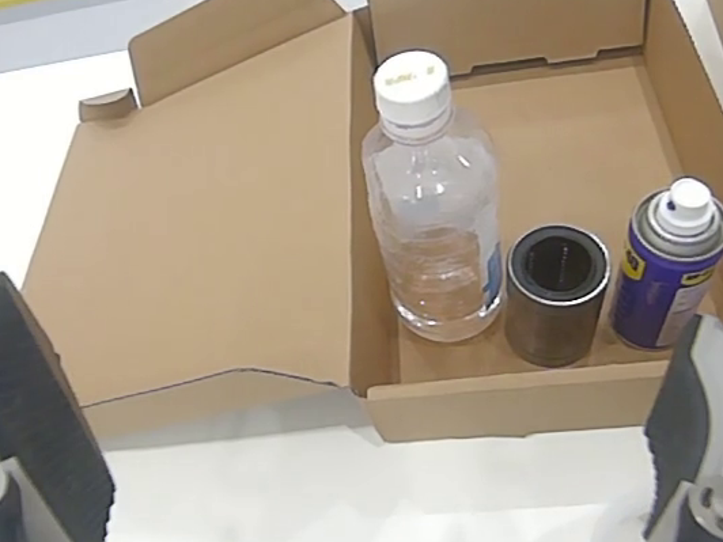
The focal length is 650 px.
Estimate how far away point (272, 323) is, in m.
0.359
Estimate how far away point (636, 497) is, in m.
0.327
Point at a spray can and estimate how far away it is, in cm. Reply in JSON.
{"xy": [670, 264], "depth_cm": 29.5}
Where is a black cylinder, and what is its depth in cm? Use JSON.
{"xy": [557, 291], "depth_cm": 31.8}
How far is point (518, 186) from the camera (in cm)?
44.4
